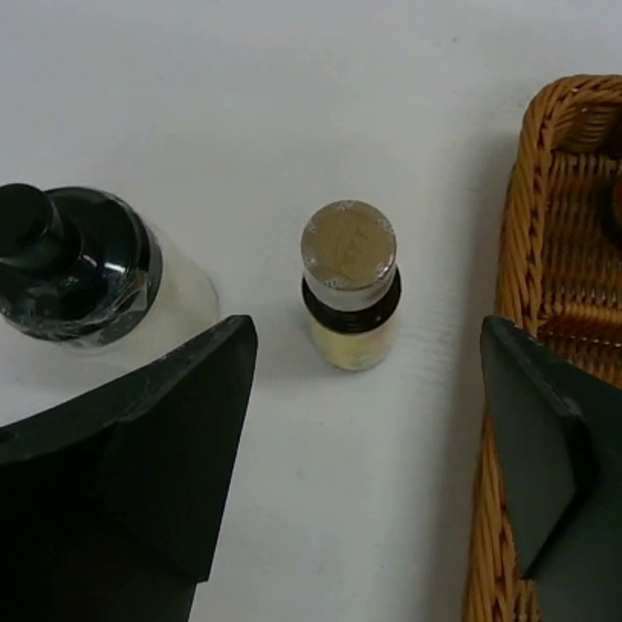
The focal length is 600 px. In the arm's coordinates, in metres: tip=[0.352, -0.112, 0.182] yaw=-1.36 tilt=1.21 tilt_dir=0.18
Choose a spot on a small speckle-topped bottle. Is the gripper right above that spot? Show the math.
Small speckle-topped bottle: at (350, 263)
Spot straight below the gripper: (349, 400)
Gap right in the image ~ -0.003 m
Gap up in the image ~ 0.023 m
Image right, in the arm's axes = (cos(yaw), sin(yaw)) = (cos(-1.36), sin(-1.36)) = (0.209, -0.978)
Image up, in the arm's axes = (-sin(yaw), cos(yaw)) = (0.978, 0.209)
Move = gap right * image right + gap up * image up = -0.003 * (0.209, -0.978) + 0.023 * (0.978, 0.209) = (0.022, 0.008) m
New position = tip + move = (0.352, -0.112) + (0.022, 0.008) = (0.374, -0.104) m
Length of the move = sqrt(0.022**2 + 0.008**2) = 0.023 m
Lined up (within 0.02 m)? 0.023 >= 0.02, so no
